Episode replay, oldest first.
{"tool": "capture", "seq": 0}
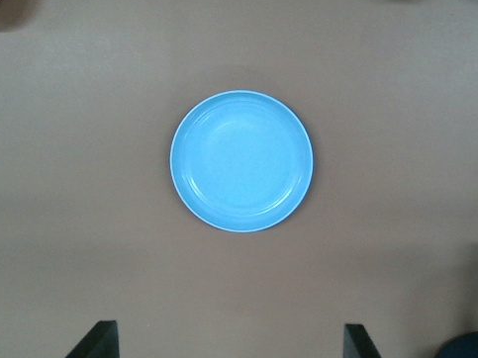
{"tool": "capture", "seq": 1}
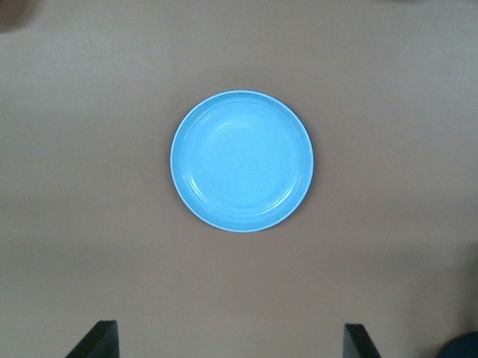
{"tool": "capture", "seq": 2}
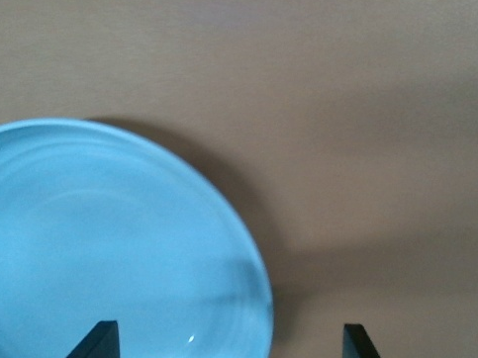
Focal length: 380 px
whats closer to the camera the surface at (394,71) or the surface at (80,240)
That's the surface at (394,71).

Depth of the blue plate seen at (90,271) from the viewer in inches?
Estimated at 8.6 inches.

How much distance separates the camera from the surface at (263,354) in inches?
About 7.8 inches.

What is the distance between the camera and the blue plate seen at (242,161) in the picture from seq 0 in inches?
Close to 21.7 inches.

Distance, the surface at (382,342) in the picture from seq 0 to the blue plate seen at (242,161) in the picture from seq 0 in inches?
roughly 14.4 inches

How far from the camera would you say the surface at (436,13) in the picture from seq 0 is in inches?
The surface at (436,13) in the picture from seq 0 sits about 19.6 inches away.

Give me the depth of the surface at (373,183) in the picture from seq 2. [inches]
Roughly 7.4 inches from the viewpoint.

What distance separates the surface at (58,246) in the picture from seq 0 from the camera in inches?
Roughly 23.8 inches from the viewpoint.

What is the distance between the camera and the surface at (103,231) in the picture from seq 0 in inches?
I'd say 23.4 inches.

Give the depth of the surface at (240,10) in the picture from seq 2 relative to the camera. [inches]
I'd say 7.0 inches.

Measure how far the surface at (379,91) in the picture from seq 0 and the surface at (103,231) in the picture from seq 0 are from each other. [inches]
They're about 17.9 inches apart.

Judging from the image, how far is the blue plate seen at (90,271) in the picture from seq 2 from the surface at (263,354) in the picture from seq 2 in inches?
Somewhere around 4.2 inches.

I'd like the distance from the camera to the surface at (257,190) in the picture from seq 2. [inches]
The depth is 7.8 inches.

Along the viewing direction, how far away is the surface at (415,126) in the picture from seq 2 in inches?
I'd say 7.0 inches.

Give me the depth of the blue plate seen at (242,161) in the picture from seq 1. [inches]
Looks like 21.7 inches.

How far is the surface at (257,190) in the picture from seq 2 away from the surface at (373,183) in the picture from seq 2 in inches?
Around 2.3 inches.

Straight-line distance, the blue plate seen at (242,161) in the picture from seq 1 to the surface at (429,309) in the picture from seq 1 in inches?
~14.6 inches

